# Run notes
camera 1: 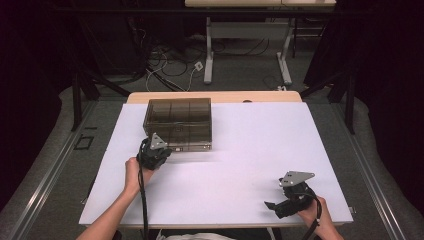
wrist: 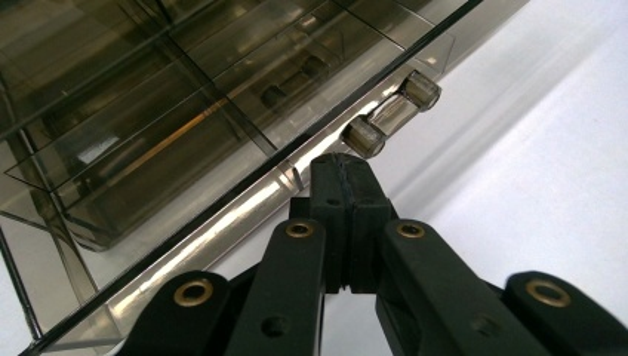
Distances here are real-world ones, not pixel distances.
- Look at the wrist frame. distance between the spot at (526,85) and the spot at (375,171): 9.0 centimeters.
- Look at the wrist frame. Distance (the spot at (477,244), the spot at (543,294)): 7.8 centimeters.
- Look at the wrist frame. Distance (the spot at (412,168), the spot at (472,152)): 2.9 centimeters.
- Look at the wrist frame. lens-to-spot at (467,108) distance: 15.9 centimeters.
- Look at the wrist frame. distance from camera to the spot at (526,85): 16.1 centimeters.
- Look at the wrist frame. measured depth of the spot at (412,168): 14.9 centimeters.
